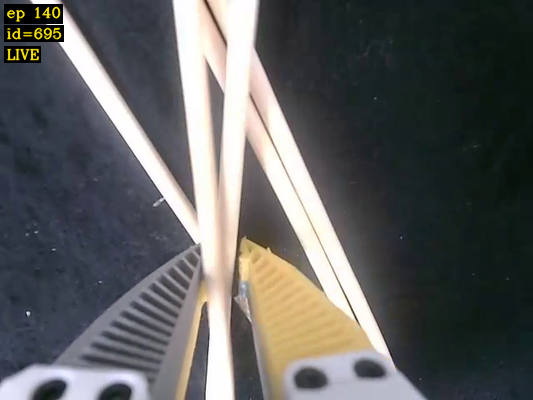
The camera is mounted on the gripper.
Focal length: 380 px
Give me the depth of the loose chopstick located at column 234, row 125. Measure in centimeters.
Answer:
About 10.3 centimetres.
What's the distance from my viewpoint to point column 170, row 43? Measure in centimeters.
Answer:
About 10.2 centimetres.
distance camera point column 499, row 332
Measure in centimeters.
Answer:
About 14.5 centimetres.
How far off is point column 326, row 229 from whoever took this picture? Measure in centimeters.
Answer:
About 12.4 centimetres.
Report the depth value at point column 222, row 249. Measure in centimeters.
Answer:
About 11.8 centimetres.
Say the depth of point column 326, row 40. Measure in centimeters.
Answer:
About 10.3 centimetres.
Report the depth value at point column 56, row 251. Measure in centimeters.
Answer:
About 12.6 centimetres.
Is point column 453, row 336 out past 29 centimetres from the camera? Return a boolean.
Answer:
False
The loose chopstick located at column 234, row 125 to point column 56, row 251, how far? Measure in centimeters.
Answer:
About 7.5 centimetres.
